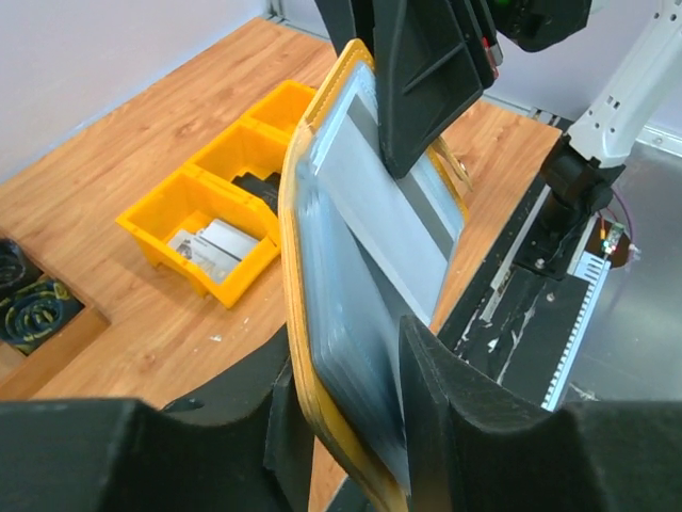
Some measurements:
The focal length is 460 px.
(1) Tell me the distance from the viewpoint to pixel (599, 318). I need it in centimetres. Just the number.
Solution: 57.5
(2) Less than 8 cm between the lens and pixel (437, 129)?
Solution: No.
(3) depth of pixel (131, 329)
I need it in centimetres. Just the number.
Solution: 59.2
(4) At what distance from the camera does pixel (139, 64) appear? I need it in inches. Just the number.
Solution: 34.0
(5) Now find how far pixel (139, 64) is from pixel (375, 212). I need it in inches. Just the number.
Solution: 34.0
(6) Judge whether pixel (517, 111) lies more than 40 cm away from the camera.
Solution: Yes.
